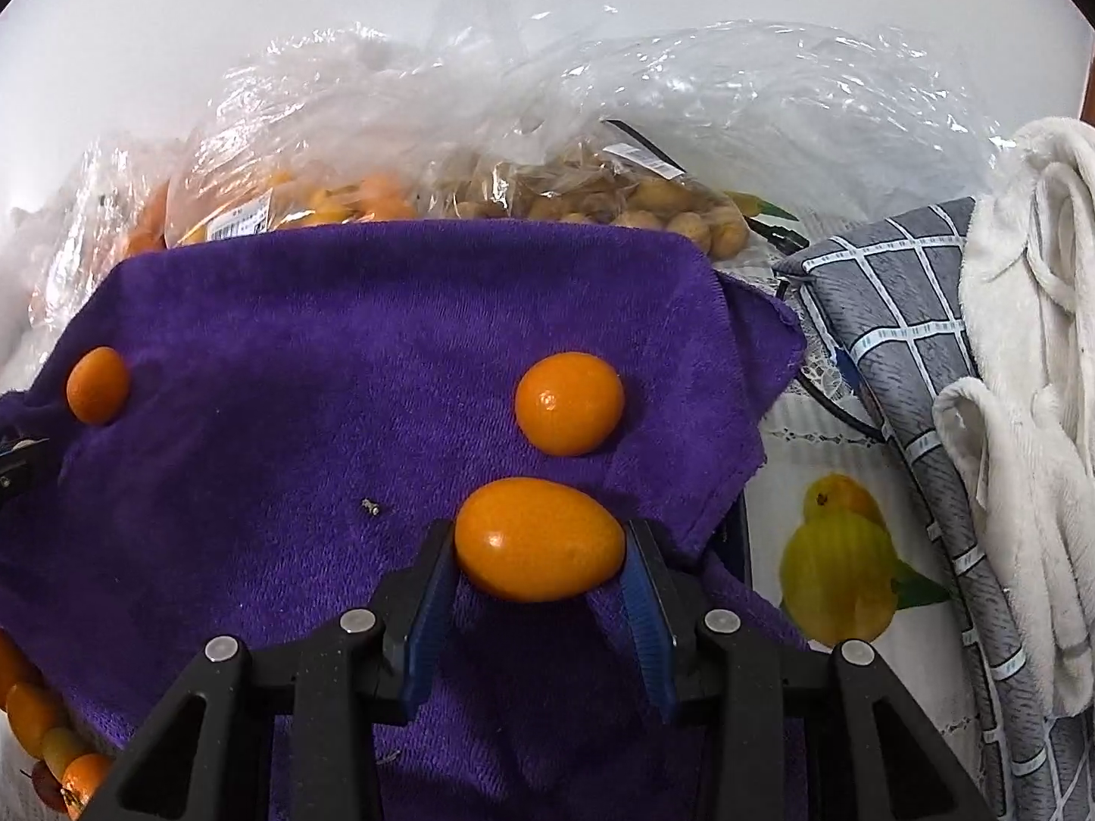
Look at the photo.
In terms of the image's left and right, which way does the grey checked cloth located at x=881, y=287 go to reach the small orange located at x=569, y=400?
Options: left | right

left

Does the orange egg-shaped fruit located at x=531, y=540 measure wider than 9 cm?
Options: Yes | No

No

Work out the camera-relative left/right, up/down and forward/back move that takes the grey checked cloth located at x=881, y=287 to the spot where the orange egg-shaped fruit located at x=531, y=540 is.
Options: right: 14 cm / up: 8 cm / back: 4 cm | right: 14 cm / down: 8 cm / back: 4 cm | left: 14 cm / up: 8 cm / back: 4 cm | left: 14 cm / down: 8 cm / back: 4 cm

left: 14 cm / down: 8 cm / back: 4 cm

In this gripper camera view, is the small orange located at x=569, y=400 narrow enough to fit between fingers that open to 6 cm?
Options: Yes | No

Yes

is the small orange located at x=569, y=400 down or up from the orange egg-shaped fruit located at x=531, y=540 in the photo? one word answer
Options: down | up

up

